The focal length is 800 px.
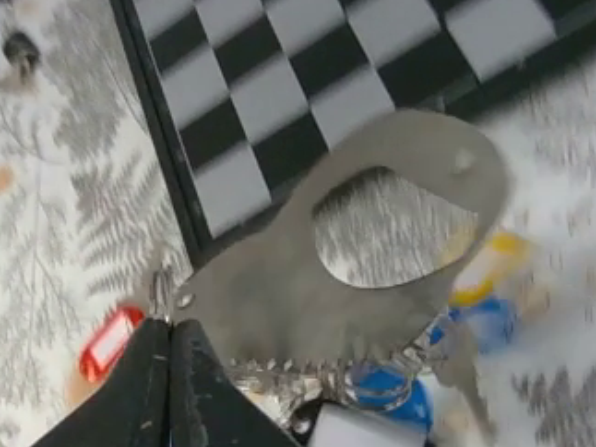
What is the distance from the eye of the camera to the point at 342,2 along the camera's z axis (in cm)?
41.4

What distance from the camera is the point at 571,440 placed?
320 millimetres

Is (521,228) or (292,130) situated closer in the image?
(521,228)

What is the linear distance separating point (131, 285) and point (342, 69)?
0.162 meters

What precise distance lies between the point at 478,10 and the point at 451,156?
6.9 cm

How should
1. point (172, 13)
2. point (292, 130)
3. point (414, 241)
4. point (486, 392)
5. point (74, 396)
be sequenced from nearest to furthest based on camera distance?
point (486, 392)
point (414, 241)
point (292, 130)
point (74, 396)
point (172, 13)

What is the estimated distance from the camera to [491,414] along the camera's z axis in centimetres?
33.5

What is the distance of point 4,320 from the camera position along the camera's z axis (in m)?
0.469

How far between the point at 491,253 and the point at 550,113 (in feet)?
0.222

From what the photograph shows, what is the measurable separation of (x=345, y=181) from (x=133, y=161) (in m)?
0.141

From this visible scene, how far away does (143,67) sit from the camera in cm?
46.3

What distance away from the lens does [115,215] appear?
46.0cm

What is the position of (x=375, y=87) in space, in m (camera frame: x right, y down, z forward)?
(0.035, -0.064, 0.387)

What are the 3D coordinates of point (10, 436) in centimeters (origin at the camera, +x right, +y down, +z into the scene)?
(-16.5, 12.3, 43.8)

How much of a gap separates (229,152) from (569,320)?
178 mm

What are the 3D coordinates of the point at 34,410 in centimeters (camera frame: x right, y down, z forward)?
(-15.0, 10.7, 43.6)

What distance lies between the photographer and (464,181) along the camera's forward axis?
0.370 m

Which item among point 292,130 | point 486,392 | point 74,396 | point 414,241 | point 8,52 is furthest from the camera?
point 8,52

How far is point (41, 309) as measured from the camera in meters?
0.459

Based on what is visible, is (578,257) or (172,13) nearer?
(578,257)

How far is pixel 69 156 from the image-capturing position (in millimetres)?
494

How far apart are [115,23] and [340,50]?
188 mm
